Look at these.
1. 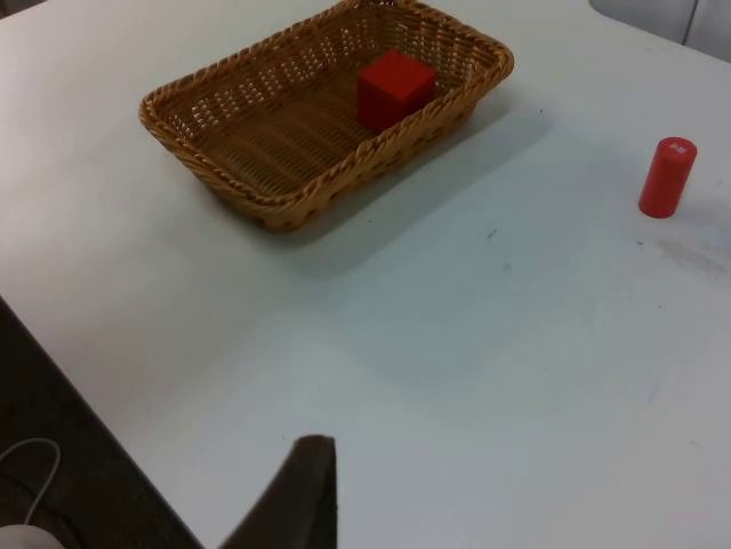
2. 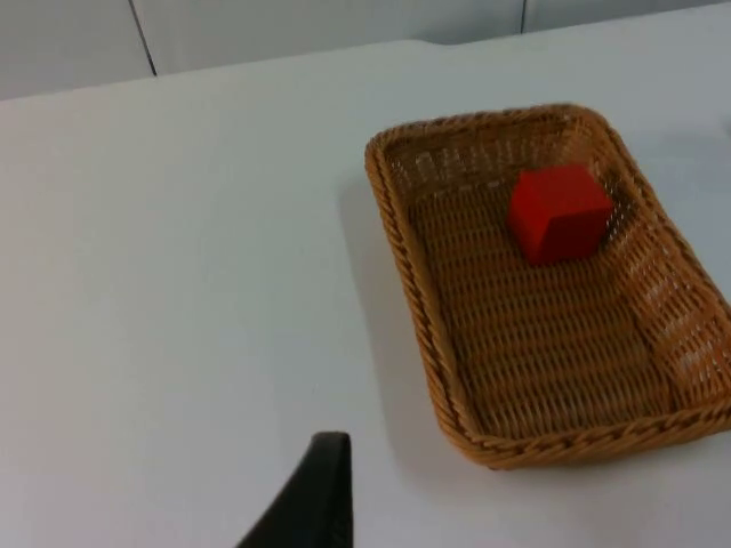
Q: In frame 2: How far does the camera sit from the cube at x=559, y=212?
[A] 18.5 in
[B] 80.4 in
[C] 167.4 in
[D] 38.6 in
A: A
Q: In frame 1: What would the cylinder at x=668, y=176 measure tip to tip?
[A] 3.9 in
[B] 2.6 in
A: B
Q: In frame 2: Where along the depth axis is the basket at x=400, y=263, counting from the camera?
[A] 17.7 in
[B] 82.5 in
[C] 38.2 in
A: A
